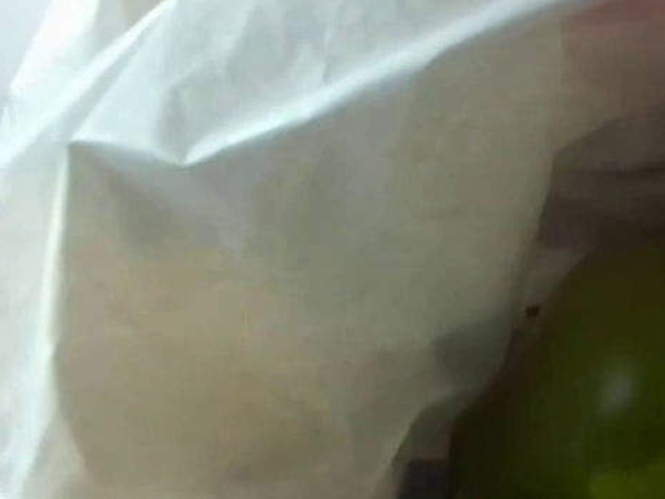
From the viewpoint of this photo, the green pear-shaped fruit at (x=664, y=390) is 0.171 m away.
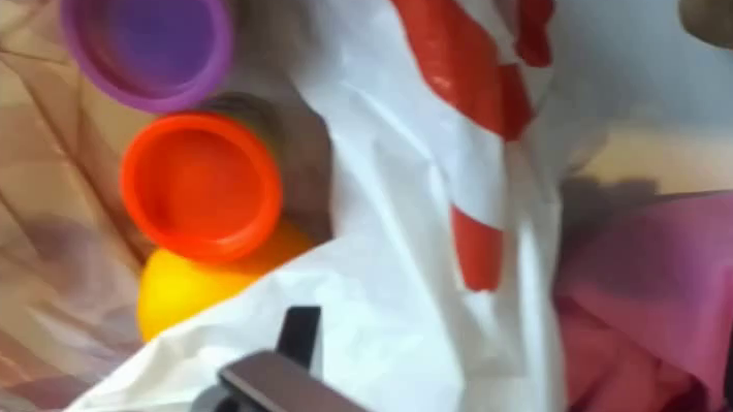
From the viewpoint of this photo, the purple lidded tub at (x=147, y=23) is 0.225 m away.
